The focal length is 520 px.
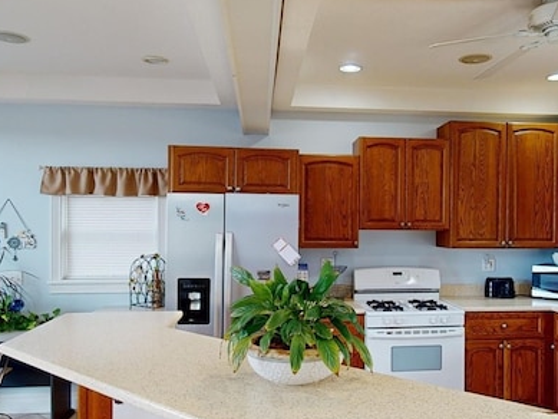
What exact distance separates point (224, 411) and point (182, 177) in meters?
2.77

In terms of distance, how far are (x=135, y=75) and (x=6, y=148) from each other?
125 cm

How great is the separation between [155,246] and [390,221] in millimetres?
1983

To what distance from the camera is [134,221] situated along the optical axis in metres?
4.49

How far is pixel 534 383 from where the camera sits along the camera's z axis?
3809mm

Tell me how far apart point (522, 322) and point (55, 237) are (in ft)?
12.4

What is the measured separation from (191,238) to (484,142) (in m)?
2.47

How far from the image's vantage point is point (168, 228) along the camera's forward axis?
3.85m

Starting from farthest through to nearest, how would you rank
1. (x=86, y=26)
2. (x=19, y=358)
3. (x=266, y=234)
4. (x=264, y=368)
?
1. (x=266, y=234)
2. (x=86, y=26)
3. (x=19, y=358)
4. (x=264, y=368)

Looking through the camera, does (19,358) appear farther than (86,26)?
No

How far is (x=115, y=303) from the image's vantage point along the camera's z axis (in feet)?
14.4

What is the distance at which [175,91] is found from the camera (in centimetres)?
424

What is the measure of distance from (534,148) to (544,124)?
0.23m

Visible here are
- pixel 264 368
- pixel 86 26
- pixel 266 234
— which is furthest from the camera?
pixel 266 234

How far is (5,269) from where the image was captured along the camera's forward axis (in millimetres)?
4386

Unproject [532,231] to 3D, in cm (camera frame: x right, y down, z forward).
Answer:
(211, 18, 413)

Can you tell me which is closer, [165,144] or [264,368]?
[264,368]

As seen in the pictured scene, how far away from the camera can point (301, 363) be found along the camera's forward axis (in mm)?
1452

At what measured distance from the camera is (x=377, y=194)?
418cm

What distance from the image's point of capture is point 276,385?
1556mm

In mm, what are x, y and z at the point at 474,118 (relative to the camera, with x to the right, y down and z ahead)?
(1749, -816, 4535)

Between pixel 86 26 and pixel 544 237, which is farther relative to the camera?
pixel 544 237

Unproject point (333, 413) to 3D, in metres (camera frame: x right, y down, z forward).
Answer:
(0.14, 0.53, 1.32)
